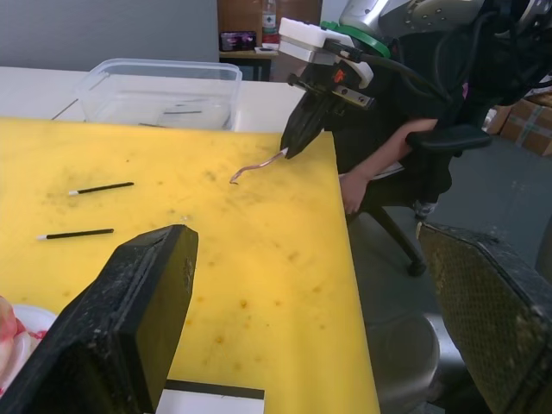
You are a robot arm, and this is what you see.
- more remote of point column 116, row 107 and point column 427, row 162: point column 427, row 162
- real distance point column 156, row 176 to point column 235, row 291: 0.173 m
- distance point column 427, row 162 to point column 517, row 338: 0.740 m
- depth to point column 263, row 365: 0.211 m
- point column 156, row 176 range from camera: 0.361 m
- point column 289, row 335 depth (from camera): 0.227 m
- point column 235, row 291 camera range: 0.252 m
